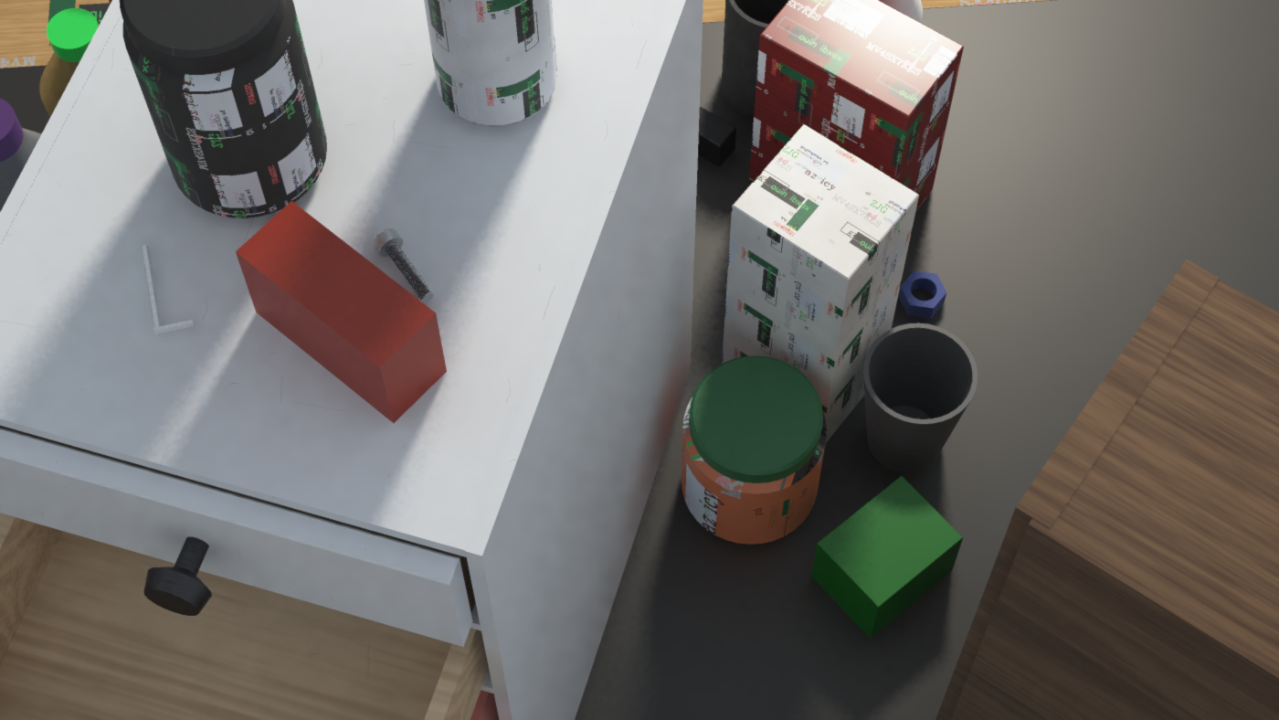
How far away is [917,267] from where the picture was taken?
4.440ft

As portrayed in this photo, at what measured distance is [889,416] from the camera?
1.209 meters

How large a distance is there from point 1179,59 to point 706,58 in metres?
0.325

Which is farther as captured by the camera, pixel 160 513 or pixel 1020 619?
pixel 1020 619

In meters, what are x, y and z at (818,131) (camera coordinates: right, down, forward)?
(0.111, -0.142, 1.289)

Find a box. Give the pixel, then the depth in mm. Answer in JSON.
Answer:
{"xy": [817, 266], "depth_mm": 1118}

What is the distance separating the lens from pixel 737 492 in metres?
1.193

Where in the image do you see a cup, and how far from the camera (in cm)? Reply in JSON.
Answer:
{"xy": [915, 388], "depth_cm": 128.4}

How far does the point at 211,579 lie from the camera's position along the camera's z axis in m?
0.980

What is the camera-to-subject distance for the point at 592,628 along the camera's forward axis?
1183 millimetres

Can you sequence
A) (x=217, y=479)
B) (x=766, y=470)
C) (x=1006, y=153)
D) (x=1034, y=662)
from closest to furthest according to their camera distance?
1. (x=217, y=479)
2. (x=1034, y=662)
3. (x=766, y=470)
4. (x=1006, y=153)

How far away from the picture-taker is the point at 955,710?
1.151 metres

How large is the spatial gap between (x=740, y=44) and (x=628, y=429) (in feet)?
1.125

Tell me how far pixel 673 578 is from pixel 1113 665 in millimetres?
337

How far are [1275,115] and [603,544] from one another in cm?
58.9

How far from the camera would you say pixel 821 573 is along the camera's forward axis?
123.3 cm

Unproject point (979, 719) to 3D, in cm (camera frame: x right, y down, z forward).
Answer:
(18.6, 19.7, 113.8)

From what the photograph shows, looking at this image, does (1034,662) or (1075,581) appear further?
(1034,662)

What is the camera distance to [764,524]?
123.1cm
